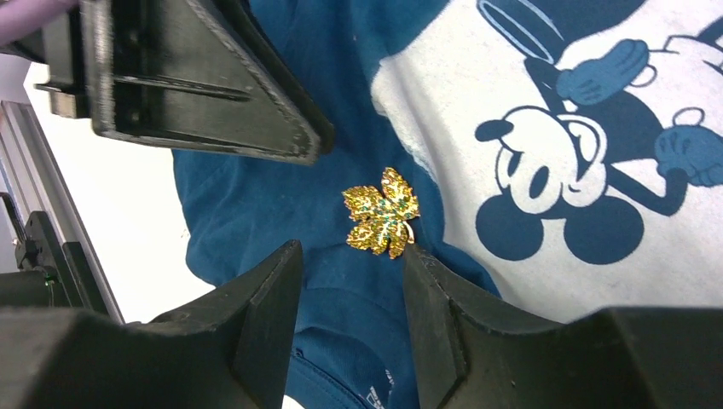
pixel <159, 181> z distance from camera = 294 mm
measured distance pixel <552, 189> to pixel <502, 204> = 20 mm
pixel <177, 273>/pixel <552, 189> closer to camera = pixel <552, 189>
pixel <502, 204> depth estimate = 159 mm
